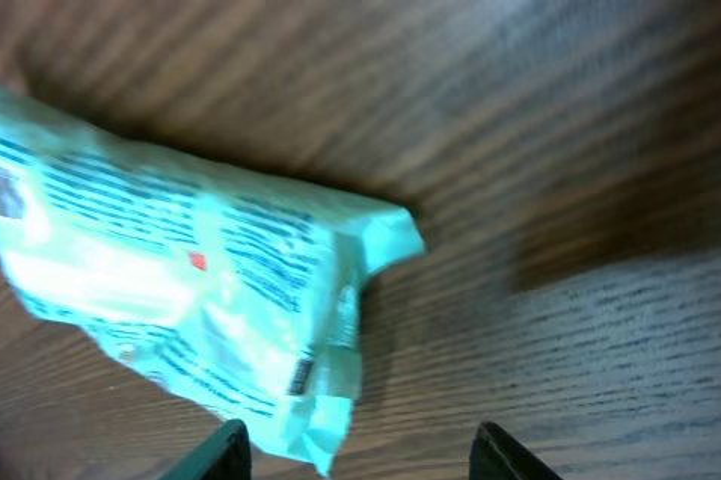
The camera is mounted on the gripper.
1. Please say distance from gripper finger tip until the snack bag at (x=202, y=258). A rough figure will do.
54mm
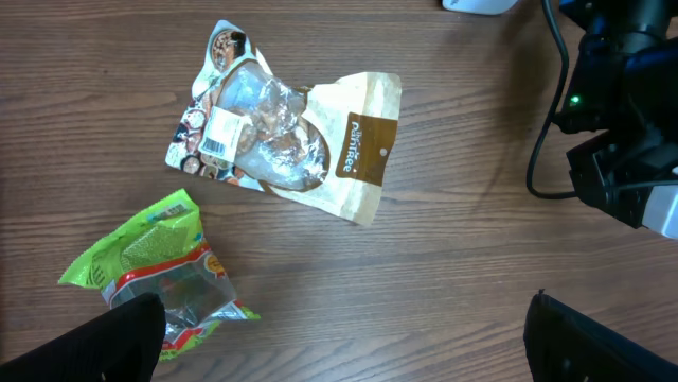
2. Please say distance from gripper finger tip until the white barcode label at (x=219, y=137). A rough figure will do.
288mm
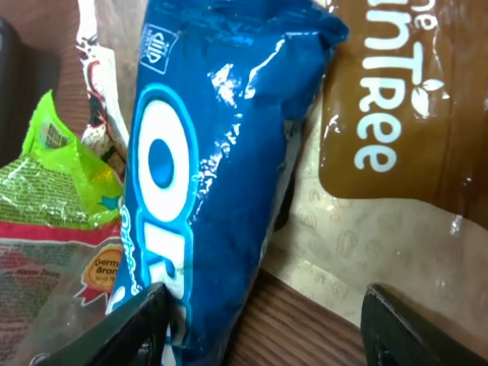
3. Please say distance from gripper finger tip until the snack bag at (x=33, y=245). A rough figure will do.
130mm
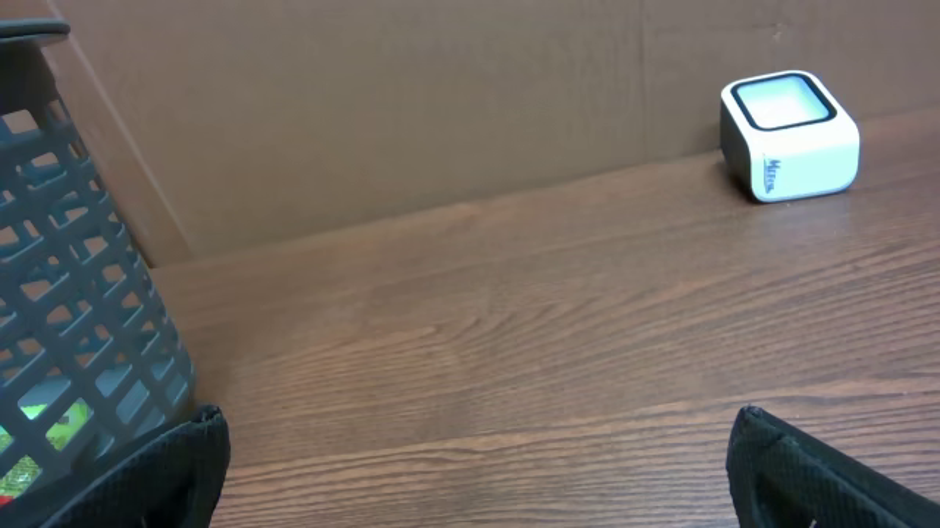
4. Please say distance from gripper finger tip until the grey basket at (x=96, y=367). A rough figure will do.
279mm
